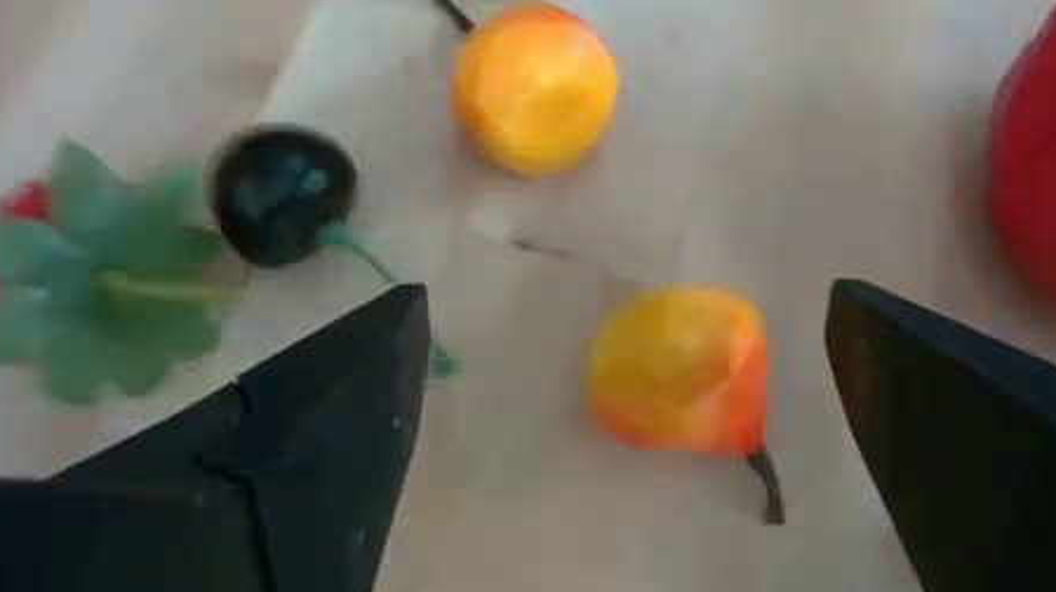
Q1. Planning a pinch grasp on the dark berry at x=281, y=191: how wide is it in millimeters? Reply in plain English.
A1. About 24 mm, judging by the image.

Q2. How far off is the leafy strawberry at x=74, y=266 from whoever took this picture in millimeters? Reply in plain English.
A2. The depth is 111 mm.

